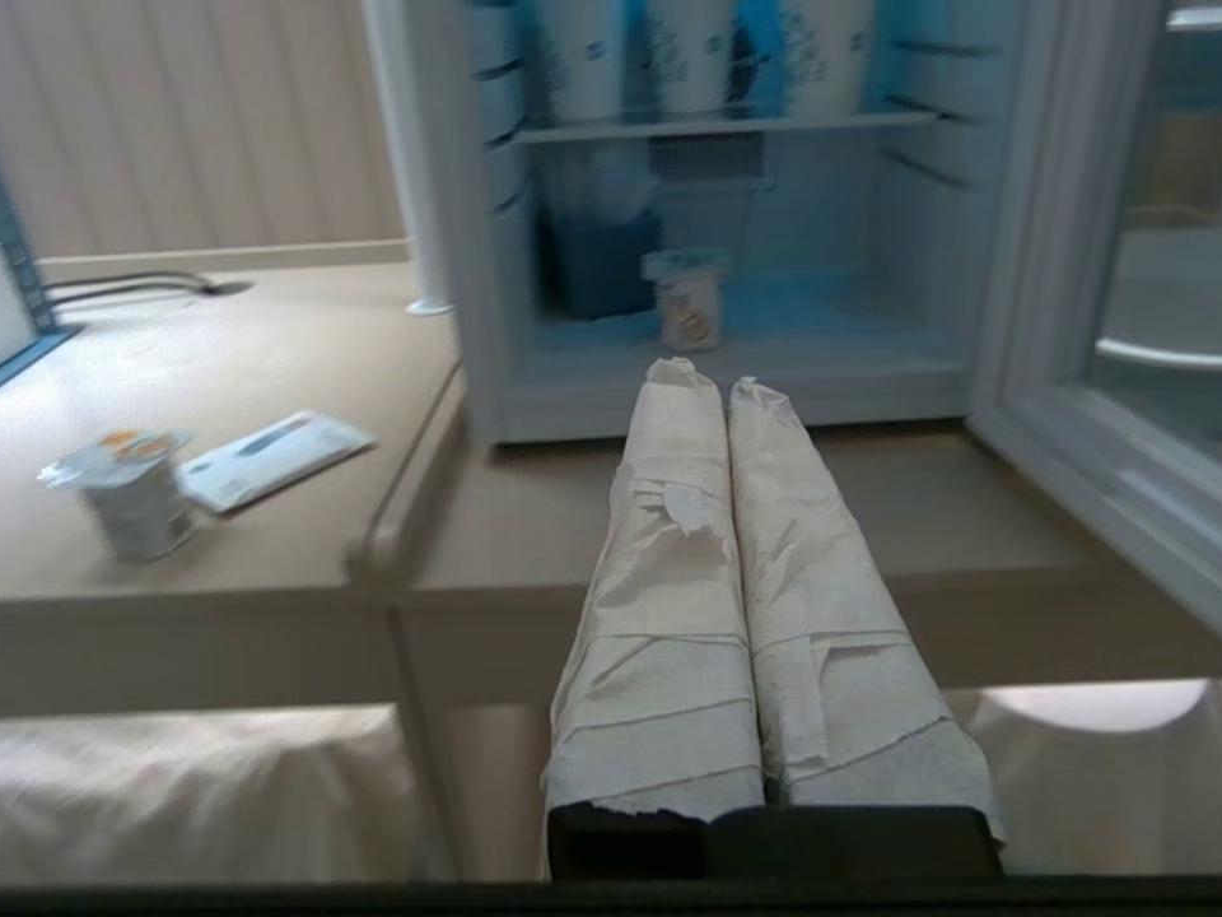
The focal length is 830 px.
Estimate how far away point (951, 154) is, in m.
0.555
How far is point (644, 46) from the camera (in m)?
0.623
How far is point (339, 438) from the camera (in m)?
0.617
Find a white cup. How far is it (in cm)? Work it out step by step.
Position in the image: (587, 42)
Opposite edges: (541, 61), (623, 61)
Span in the image = 623 − 541 = 82 px
Physical span ≈ 5.9 cm
Distance from the camera = focal length × physical span / span in the image = 830 × 5.9 / 82 = 59.7 cm
